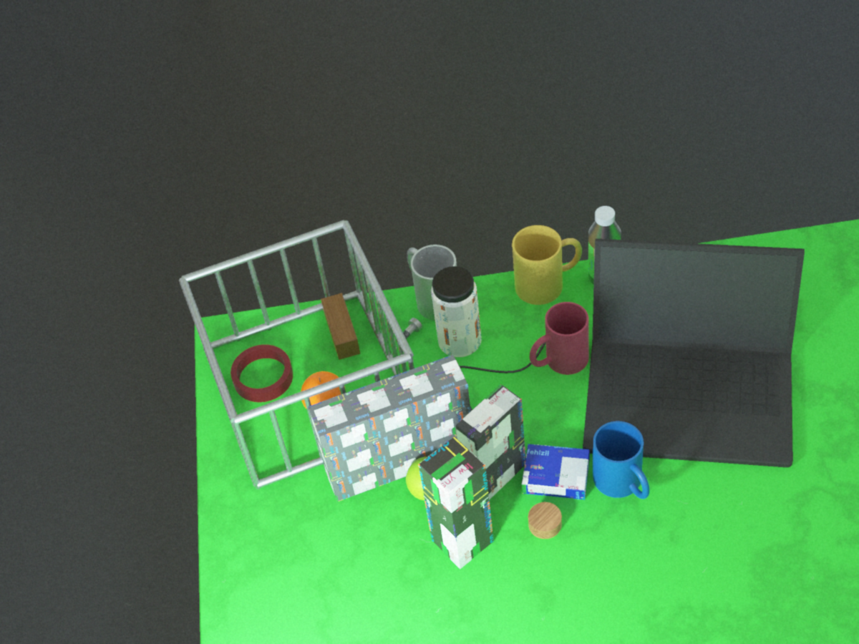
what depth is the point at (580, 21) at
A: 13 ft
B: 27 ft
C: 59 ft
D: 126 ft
A
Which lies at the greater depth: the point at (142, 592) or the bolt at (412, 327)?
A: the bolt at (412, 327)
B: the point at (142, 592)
B
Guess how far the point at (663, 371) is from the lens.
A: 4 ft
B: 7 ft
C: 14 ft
B
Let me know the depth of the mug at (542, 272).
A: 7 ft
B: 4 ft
A
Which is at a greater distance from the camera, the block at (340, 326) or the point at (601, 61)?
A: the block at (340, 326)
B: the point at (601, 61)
B
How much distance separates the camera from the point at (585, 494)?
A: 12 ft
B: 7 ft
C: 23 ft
B
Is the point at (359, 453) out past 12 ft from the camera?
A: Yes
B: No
B
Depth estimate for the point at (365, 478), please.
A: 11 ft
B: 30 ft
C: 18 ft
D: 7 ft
D
